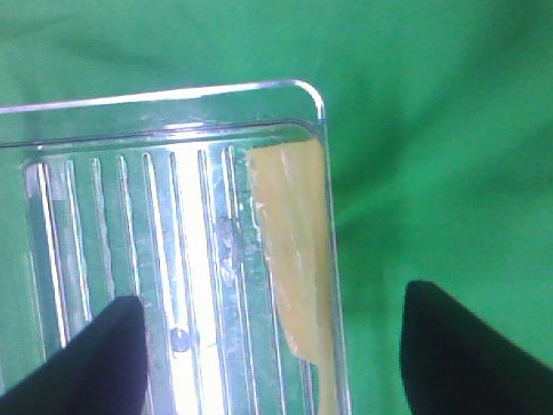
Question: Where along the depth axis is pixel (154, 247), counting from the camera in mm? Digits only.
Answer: 230

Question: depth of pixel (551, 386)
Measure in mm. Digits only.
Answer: 81

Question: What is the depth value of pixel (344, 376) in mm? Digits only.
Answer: 228

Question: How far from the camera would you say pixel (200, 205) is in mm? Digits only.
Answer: 225

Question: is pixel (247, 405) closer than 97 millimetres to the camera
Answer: Nope.

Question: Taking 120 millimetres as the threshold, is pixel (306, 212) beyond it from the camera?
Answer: Yep.

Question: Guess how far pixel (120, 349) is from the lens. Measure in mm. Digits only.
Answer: 102

